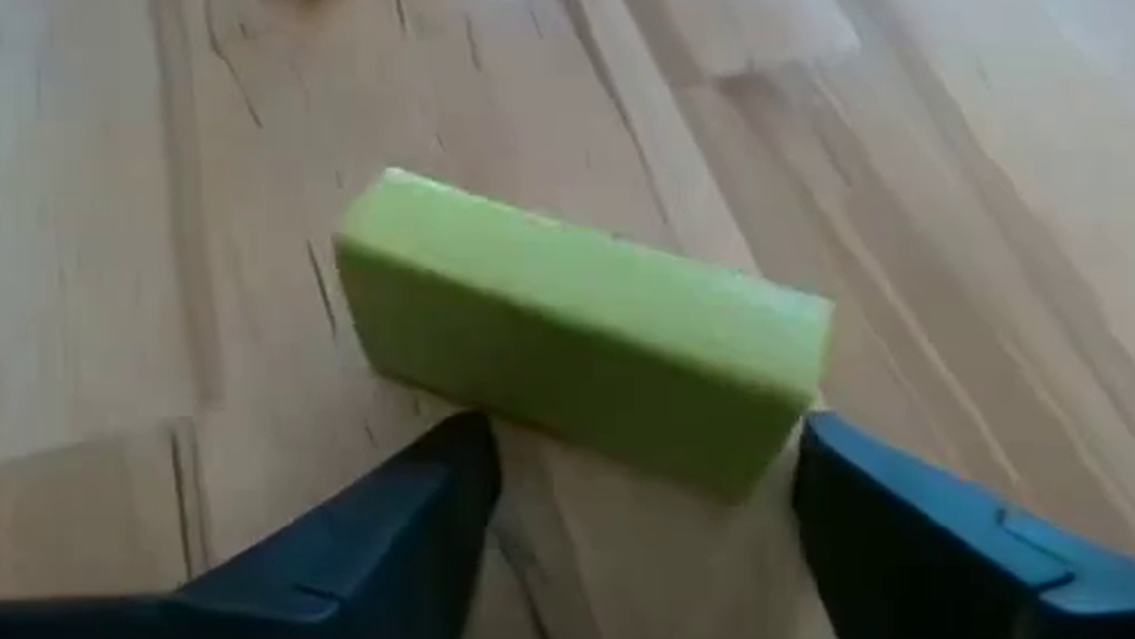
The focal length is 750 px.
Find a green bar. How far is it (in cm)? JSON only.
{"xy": [584, 334], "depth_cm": 7.8}
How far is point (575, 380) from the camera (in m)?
0.086
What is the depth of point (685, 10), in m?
0.133
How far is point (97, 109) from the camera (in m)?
0.115
